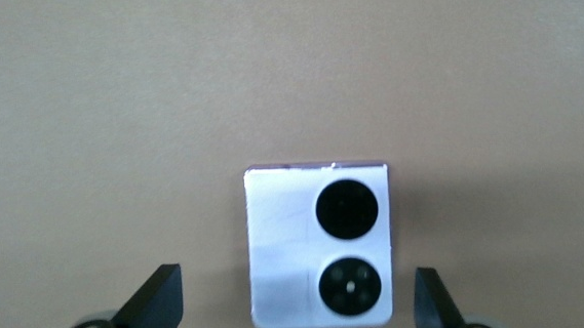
From the end effector fingertips to the phone near <318, 245> it is 4.5cm.
